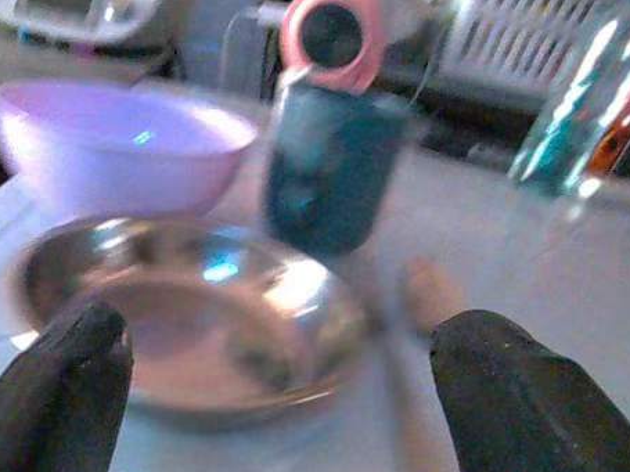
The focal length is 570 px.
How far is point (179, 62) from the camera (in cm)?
93.5
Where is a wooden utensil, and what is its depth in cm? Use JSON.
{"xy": [432, 295], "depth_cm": 31.9}
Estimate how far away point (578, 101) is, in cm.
57.8
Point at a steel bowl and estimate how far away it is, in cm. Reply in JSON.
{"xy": [198, 317], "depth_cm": 24.9}
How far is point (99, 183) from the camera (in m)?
0.25
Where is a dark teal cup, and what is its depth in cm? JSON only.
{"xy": [330, 162], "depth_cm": 30.1}
